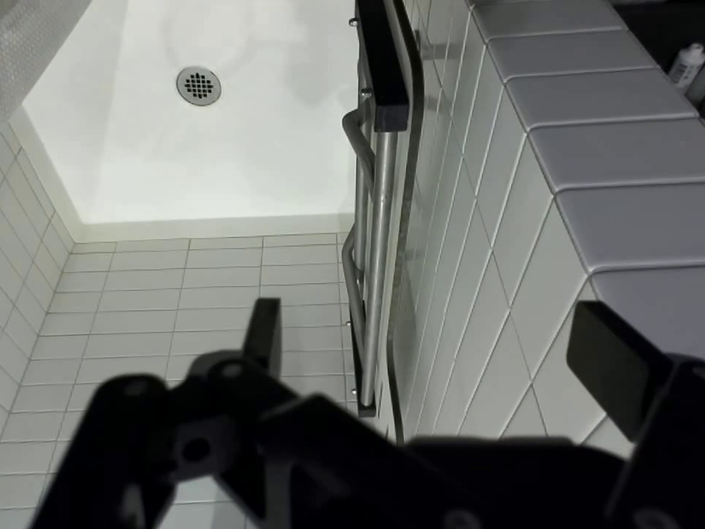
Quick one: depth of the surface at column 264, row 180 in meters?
1.64 m.
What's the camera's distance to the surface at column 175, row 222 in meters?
1.74 m.
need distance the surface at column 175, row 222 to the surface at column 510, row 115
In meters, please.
1.46 m.
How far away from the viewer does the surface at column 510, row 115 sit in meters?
0.47 m.
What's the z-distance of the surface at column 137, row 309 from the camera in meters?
1.54 m.
